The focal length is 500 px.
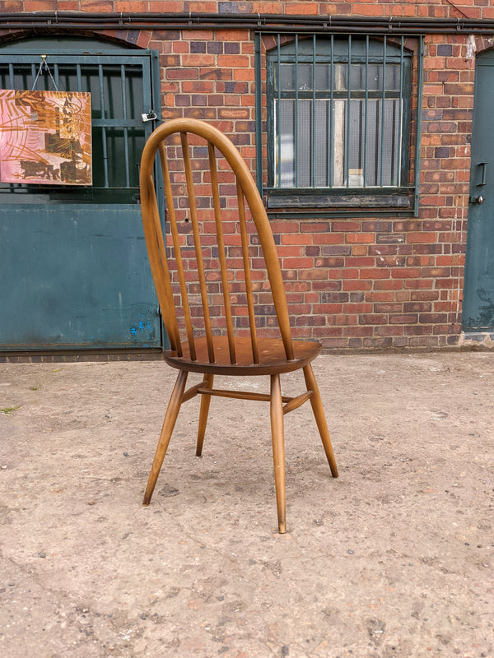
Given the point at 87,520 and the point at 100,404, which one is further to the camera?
the point at 100,404

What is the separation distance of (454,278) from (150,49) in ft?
8.00

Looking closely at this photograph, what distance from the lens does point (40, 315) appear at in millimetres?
3223

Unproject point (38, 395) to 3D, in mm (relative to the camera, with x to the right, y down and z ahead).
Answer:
(-1079, 343, 2611)

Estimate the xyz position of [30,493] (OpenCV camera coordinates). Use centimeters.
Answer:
(-67, 51, 156)

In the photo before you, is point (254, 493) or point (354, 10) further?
point (354, 10)

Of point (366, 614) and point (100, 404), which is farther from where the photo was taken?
point (100, 404)

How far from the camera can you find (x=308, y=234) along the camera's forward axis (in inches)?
130

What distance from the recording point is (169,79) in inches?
123

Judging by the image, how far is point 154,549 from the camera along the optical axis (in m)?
1.26

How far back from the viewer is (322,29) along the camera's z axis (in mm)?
3123

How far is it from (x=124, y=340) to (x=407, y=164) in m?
2.20

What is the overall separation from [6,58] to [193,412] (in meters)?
2.43

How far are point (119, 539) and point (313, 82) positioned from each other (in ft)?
9.56

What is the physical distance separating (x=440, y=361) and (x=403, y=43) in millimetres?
2030

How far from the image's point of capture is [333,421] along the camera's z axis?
85.9 inches

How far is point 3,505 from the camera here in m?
1.48

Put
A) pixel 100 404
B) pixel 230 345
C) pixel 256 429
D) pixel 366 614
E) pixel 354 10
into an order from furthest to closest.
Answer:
pixel 354 10 > pixel 100 404 > pixel 256 429 > pixel 230 345 > pixel 366 614

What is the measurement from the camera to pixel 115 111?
3.15 metres

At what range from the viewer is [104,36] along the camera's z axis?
309 centimetres

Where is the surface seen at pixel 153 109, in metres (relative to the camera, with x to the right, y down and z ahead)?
(-0.58, -1.36, 3.12)

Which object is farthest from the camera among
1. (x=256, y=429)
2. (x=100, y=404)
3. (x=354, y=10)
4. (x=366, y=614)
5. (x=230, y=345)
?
(x=354, y=10)

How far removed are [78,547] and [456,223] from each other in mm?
3063
